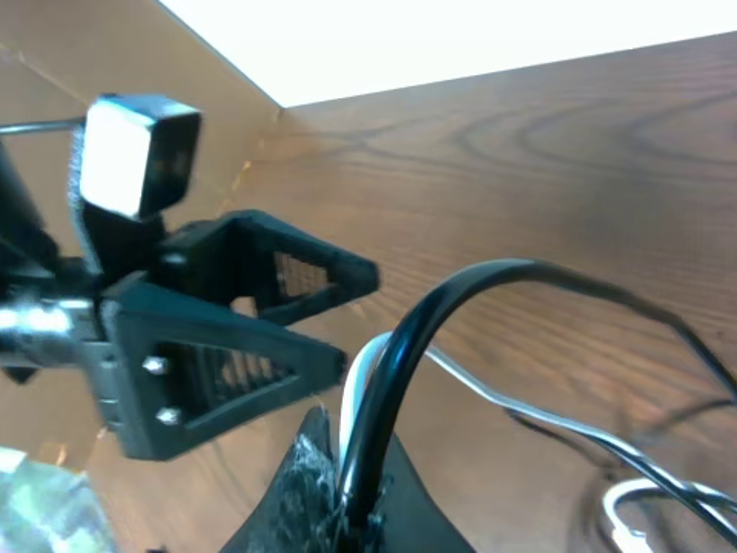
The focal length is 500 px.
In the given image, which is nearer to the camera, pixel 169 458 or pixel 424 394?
pixel 169 458

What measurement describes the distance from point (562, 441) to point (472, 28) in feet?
1.509

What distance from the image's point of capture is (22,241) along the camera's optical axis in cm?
21.0

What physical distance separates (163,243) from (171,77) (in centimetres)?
79.9

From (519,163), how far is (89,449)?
897 millimetres

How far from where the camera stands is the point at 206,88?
36.46 inches

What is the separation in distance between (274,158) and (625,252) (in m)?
0.681

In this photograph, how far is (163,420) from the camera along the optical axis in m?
0.169

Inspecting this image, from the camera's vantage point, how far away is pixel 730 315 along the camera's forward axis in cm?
36.2

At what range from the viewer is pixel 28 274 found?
0.706ft

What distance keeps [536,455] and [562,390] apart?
0.055 m

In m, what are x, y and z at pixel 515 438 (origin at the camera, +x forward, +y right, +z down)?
(0.416, 0.119, 0.132)

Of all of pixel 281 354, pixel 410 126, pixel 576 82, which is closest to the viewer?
pixel 281 354

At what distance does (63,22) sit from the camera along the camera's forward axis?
30.21 inches

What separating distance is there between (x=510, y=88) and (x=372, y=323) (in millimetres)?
327

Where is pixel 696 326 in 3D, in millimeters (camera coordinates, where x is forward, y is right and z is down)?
(371, 234, 36)

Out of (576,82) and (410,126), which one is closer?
(576,82)

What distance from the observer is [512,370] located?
44.4 centimetres

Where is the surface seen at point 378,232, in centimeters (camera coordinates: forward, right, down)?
(64.5, 1.2, -5.6)

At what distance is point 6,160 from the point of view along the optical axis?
0.209 meters

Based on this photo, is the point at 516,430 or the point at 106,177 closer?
the point at 106,177

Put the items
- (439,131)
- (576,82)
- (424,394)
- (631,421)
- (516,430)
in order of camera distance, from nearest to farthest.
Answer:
(631,421), (516,430), (424,394), (576,82), (439,131)

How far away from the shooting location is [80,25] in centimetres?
78.3
